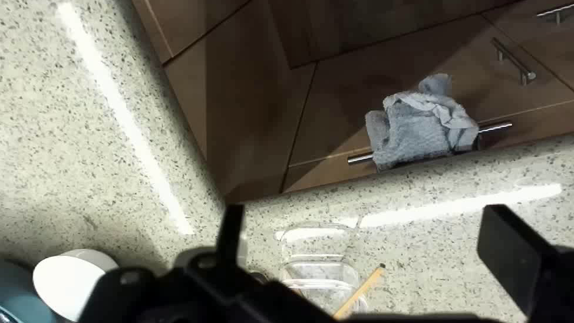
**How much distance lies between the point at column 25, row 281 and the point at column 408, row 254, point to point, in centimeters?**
Approximately 53.8 cm.

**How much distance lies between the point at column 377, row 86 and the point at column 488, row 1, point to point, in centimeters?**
Approximately 52.7 cm.

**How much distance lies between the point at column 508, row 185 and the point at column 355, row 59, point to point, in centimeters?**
Approximately 75.8 cm.

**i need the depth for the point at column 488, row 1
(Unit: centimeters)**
Close to 118.0 cm.

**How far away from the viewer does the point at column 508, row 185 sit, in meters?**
Close to 0.478 m.

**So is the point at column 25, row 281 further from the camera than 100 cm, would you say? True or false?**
False.

